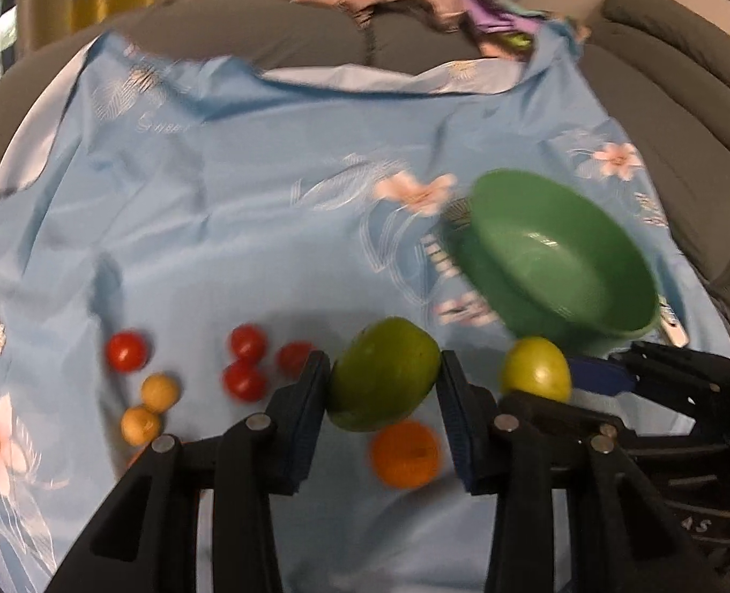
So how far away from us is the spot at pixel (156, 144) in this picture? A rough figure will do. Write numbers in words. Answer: Thirty-four centimetres.
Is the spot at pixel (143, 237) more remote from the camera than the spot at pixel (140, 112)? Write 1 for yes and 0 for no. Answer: 0
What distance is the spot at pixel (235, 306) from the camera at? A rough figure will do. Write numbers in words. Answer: Twenty-four centimetres.
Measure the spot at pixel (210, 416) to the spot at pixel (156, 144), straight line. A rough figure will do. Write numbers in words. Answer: Thirty-seven centimetres.
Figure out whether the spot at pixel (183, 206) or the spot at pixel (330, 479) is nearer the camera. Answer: The spot at pixel (330, 479).
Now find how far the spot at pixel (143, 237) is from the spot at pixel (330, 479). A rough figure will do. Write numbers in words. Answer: Twenty-four centimetres.
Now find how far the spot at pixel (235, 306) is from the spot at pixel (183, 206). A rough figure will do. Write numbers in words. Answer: Eleven centimetres.
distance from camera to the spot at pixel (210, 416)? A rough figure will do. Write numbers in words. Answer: Nineteen centimetres.
